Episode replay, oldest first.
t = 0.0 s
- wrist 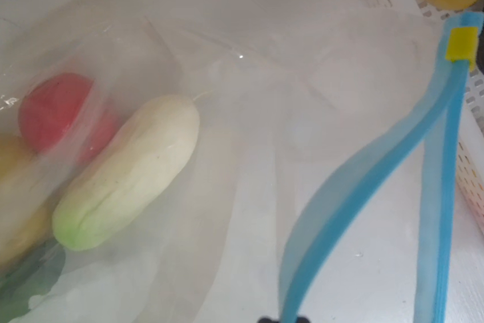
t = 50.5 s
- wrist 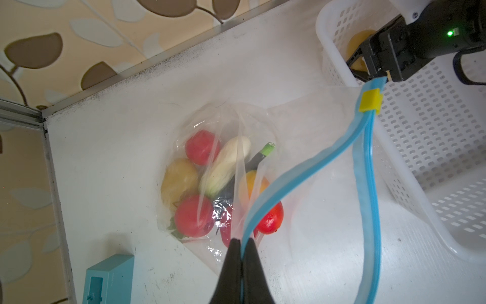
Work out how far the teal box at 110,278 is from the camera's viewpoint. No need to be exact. The camera is separated from the teal box at 110,278 by 28 centimetres.
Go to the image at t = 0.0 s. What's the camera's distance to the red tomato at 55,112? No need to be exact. The red tomato at 55,112 has a depth from the camera of 29 centimetres.
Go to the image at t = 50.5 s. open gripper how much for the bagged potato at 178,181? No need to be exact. The bagged potato at 178,181 has a width of 8 centimetres.
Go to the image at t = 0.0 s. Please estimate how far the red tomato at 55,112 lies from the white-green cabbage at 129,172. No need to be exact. The actual distance between the red tomato at 55,112 and the white-green cabbage at 129,172 is close to 8 centimetres.
